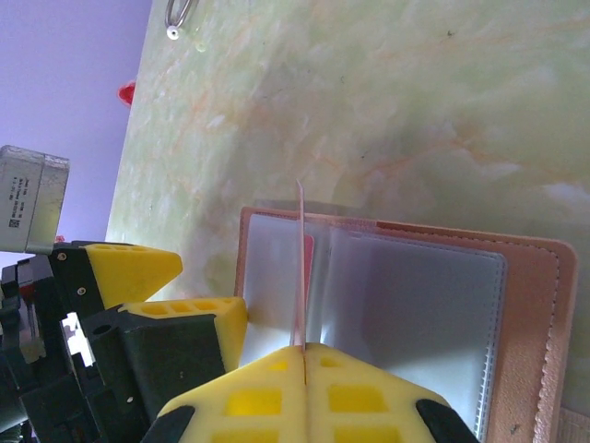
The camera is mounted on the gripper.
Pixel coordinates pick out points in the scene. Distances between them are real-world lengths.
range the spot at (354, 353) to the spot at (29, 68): 59 cm
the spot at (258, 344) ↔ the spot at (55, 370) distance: 9 cm
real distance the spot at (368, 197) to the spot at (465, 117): 5 cm
